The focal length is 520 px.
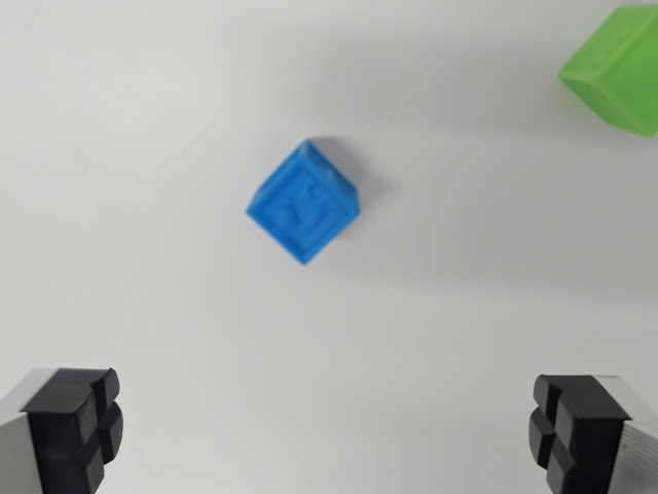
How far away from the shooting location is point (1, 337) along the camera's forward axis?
1.386ft

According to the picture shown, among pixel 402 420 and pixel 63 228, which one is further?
pixel 402 420

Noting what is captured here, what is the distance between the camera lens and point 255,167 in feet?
1.229

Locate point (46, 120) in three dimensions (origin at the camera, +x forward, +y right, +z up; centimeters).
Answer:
(36.3, -20.1, 8.9)

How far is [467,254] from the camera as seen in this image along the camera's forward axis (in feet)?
1.307

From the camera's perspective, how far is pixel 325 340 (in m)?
0.425

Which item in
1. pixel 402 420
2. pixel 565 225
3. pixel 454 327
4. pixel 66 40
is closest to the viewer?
pixel 66 40

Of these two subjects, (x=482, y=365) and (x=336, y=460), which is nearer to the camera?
(x=482, y=365)

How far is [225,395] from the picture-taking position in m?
0.443

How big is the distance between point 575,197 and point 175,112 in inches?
11.50

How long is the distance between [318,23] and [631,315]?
12.86 inches

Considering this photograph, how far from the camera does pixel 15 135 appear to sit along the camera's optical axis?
0.367 m

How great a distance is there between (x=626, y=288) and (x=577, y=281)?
40 millimetres

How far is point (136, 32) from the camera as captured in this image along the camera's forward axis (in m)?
0.343

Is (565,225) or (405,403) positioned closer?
(565,225)

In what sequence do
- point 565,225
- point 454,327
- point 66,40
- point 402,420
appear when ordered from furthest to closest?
point 402,420 → point 454,327 → point 565,225 → point 66,40

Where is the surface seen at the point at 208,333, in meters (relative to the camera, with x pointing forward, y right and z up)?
(0.422, -0.105, -0.069)

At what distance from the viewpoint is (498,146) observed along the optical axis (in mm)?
370

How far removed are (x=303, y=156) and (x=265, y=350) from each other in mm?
179

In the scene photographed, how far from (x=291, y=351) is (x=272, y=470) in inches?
4.93

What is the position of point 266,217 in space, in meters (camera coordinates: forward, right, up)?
(0.336, -0.046, 0.020)

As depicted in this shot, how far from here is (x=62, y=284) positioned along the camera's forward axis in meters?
0.407

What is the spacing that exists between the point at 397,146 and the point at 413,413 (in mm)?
230
